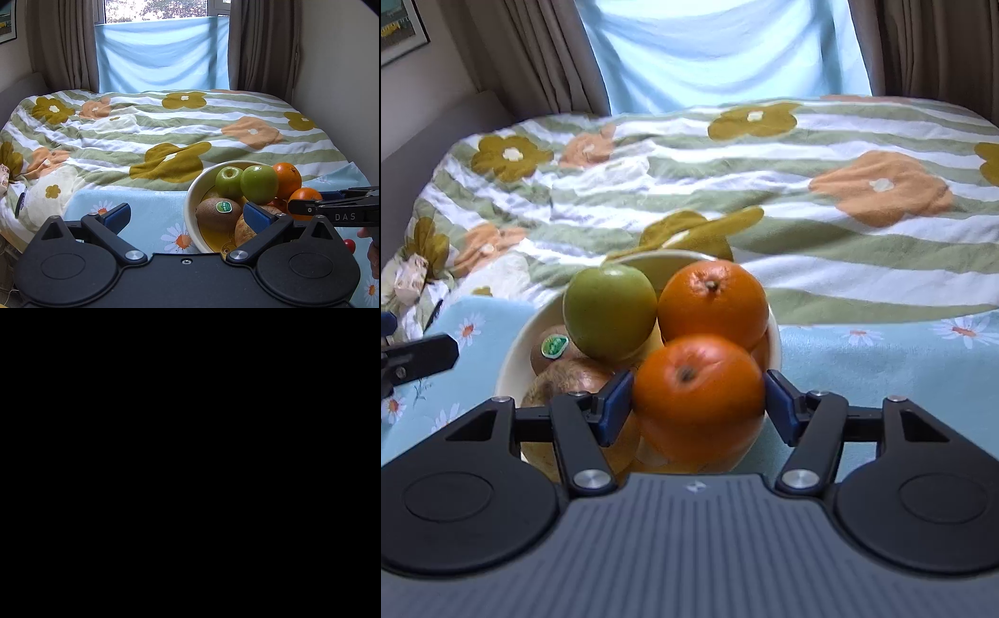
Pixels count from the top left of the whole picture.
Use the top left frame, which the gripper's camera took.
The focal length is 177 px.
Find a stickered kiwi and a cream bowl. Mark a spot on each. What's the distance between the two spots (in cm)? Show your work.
Stickered kiwi: at (218, 213), depth ~ 22.4 cm
Cream bowl: at (187, 210), depth ~ 23.6 cm
Offset across the image ~ 4.0 cm
Depth offset = 23.6 - 22.4 = 1.2 cm
Total distance = sqrt(offset across the image**2 + depth offset**2) = sqrt(4.0**2 + 1.2**2) = 4.2 cm
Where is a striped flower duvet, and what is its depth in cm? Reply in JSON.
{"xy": [165, 132], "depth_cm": 78.8}
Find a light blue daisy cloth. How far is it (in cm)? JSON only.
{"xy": [147, 208], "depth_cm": 27.9}
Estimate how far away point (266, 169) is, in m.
0.22
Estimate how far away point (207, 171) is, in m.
0.29
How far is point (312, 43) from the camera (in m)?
0.78
